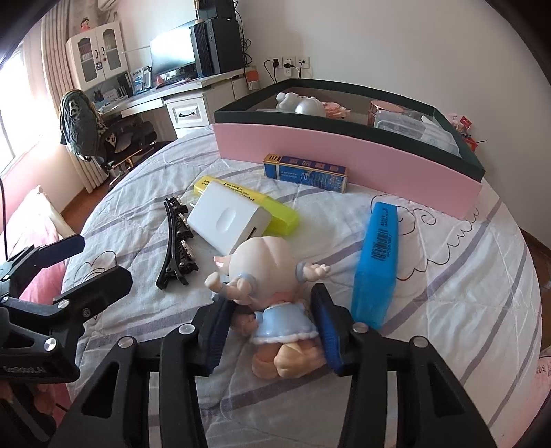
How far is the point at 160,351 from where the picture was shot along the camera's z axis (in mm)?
66

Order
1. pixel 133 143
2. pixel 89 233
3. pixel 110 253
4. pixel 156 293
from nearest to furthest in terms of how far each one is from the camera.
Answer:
pixel 156 293 < pixel 110 253 < pixel 89 233 < pixel 133 143

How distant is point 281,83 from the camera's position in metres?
0.301

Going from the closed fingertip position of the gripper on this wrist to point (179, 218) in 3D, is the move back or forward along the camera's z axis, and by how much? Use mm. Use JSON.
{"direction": "forward", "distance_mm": 31}

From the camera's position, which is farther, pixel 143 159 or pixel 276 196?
pixel 143 159

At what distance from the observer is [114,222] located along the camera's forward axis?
179 mm

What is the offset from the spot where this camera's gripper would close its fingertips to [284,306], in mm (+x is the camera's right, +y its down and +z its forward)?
(5, -3, -31)

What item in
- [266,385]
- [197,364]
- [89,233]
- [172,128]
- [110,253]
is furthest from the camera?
[172,128]

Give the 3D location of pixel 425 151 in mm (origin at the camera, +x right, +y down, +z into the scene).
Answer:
(127, -70, 132)

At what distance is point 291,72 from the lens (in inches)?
40.69

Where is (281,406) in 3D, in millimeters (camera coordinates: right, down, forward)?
(5, 85, 81)

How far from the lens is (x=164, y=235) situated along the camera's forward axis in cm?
16.1

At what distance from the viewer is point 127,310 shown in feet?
0.384

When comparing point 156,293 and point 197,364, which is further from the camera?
point 156,293

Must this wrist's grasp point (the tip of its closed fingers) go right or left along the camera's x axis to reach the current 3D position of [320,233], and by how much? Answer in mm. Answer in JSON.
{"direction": "right", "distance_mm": 35}

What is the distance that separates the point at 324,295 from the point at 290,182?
0.126 m

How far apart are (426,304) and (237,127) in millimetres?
227

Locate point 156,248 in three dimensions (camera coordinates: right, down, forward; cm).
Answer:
(-9.2, 1.0, 15.3)

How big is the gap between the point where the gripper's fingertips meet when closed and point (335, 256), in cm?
4.9

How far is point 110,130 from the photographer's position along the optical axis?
111.7 centimetres

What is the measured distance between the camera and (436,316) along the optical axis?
0.322 ft

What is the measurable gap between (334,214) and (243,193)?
0.247 feet

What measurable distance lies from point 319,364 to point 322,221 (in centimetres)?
10.5

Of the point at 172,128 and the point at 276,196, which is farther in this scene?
the point at 172,128

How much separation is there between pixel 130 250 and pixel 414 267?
0.224 meters

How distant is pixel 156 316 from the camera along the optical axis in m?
0.116

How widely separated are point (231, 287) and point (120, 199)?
209 mm
